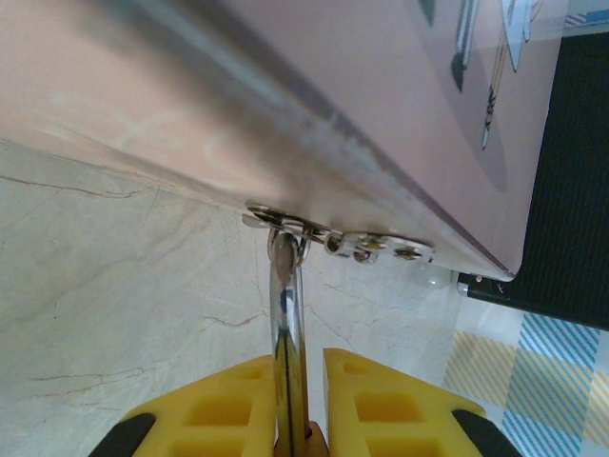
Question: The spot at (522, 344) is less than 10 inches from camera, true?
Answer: no

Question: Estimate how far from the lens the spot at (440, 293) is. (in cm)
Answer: 41.3 centimeters or so.

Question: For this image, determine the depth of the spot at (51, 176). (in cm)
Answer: Around 8.7 centimeters.

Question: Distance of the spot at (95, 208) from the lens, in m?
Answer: About 0.096 meters from the camera.

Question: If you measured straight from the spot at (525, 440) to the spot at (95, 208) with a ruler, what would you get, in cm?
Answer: Close to 61.5 centimeters.

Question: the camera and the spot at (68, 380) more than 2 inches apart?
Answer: yes

